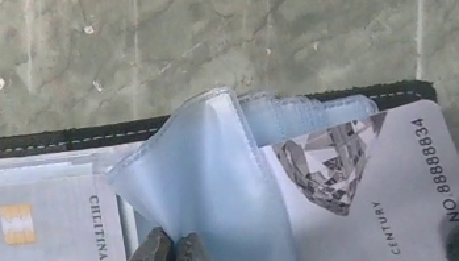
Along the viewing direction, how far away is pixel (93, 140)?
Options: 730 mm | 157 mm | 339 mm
157 mm
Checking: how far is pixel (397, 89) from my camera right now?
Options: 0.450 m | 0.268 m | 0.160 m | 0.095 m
0.160 m
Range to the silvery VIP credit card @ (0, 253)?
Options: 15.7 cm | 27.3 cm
15.7 cm
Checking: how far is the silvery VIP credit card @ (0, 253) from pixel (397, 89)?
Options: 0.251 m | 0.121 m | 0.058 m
0.121 m
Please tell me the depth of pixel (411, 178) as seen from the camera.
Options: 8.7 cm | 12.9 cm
12.9 cm
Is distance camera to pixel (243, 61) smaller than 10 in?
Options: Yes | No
Yes
